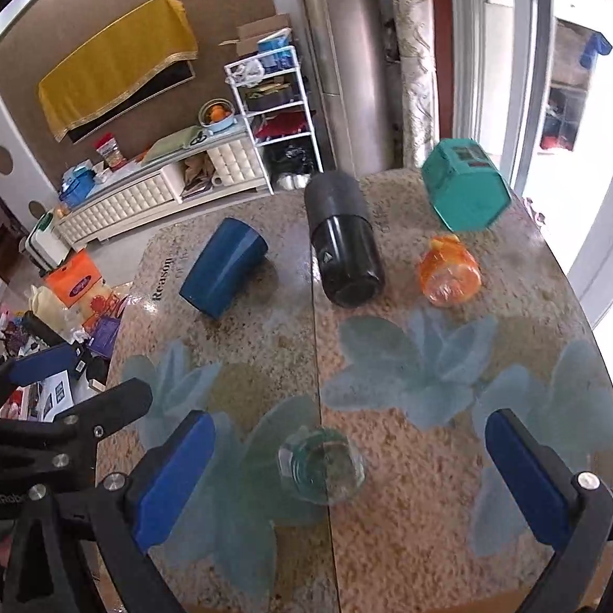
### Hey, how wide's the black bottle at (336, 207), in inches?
Approximately 2.6 inches.

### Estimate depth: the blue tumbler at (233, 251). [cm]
Estimated at 37.0 centimetres.

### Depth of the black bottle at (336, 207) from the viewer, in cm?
Looks like 35.7 centimetres.

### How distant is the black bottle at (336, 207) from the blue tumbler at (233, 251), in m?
0.135 metres

